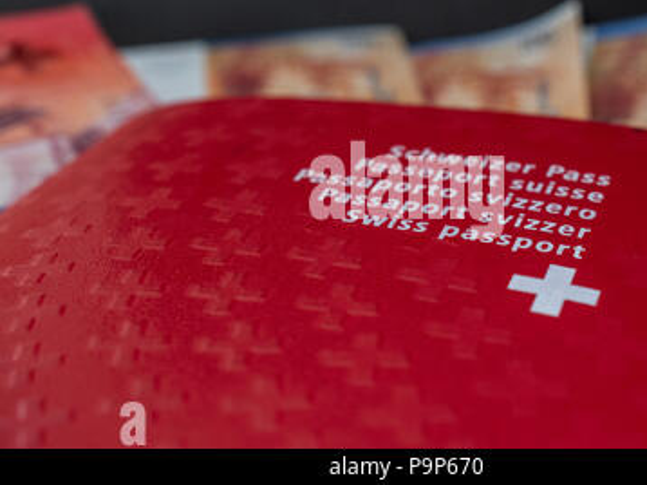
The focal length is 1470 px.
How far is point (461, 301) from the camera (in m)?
0.176
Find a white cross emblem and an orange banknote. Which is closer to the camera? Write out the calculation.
White cross emblem: pixel (553, 290), depth ≈ 17.6 cm
Orange banknote: pixel (317, 66), depth ≈ 28.8 cm
Comparison: 17.6 < 28.8
Closer: white cross emblem
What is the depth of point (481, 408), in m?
0.166
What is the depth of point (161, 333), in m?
0.175
